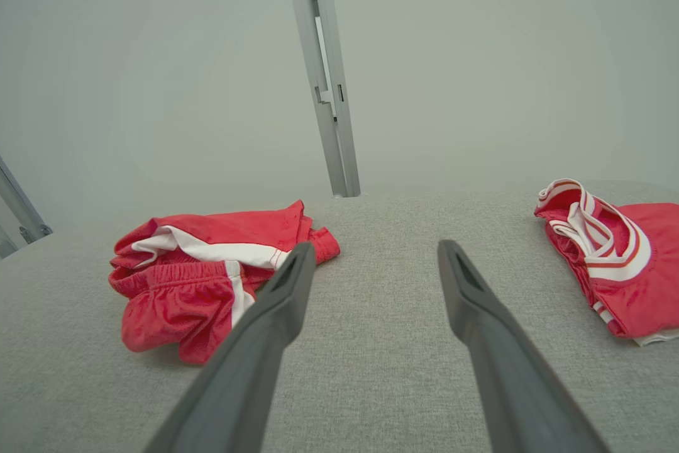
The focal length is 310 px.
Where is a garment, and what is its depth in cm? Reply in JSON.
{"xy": [190, 277], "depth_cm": 23.5}
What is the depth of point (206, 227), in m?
0.309
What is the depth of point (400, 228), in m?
0.366
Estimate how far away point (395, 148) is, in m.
0.730
